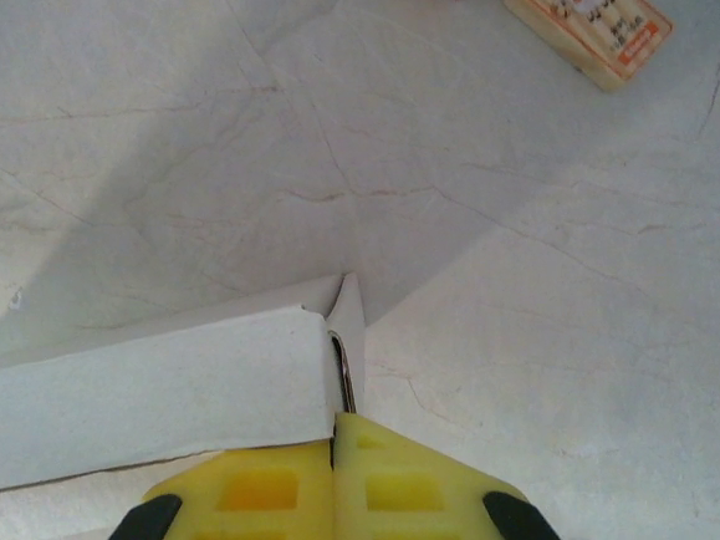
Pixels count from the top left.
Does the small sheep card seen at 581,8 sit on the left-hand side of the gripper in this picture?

no

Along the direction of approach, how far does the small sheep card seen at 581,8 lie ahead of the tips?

147 millimetres

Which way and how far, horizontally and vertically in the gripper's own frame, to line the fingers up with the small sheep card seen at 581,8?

right 99 millimetres and up 77 millimetres

